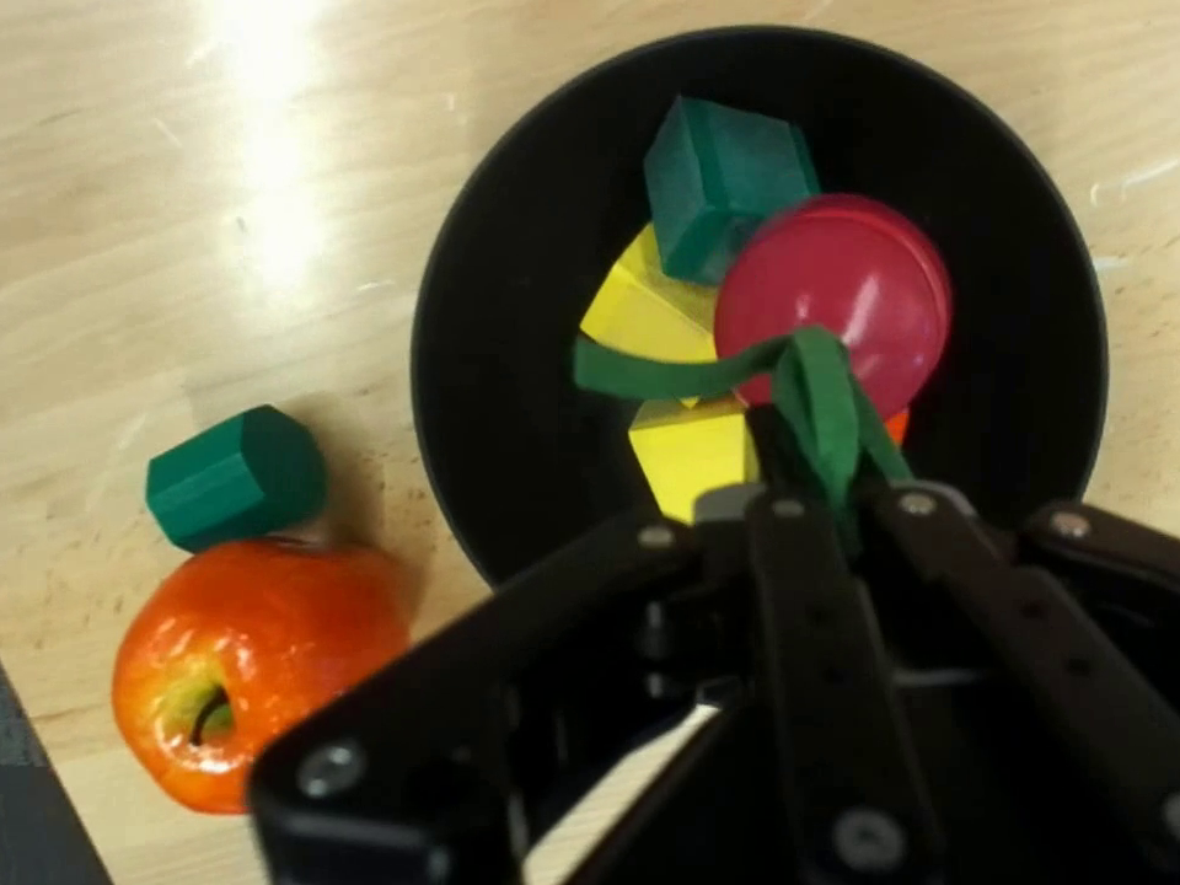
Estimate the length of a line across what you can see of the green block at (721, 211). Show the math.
Real span ≈ 4.6 cm
Opposite edges: (703, 285), (748, 112)
Span in pixels = √((748 - 703)² + (285 - 112)²) = 179 px
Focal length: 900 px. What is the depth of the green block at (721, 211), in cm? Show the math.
Distance = focal length · real span / span in pixels = 900 · 4.6 / 179 = 23.1 cm
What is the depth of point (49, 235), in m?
0.335
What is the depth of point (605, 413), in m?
0.288
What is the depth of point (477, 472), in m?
0.254
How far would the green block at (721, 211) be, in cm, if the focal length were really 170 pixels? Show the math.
Distance = focal length · real span / span in pixels = 170 · 4.6 / 179 = 4.4 cm
